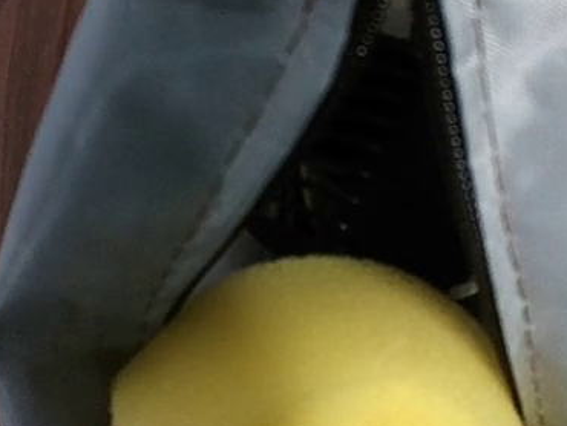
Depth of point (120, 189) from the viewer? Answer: Approx. 4.9 cm.
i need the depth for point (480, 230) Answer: Approx. 4.3 cm.
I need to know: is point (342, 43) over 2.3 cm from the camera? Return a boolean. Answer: True
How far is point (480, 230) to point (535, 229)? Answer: Approx. 0.5 cm.
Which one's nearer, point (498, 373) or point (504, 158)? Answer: Point (504, 158).
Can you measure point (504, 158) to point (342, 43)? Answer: Approx. 1.7 cm.
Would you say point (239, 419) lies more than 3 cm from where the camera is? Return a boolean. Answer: True
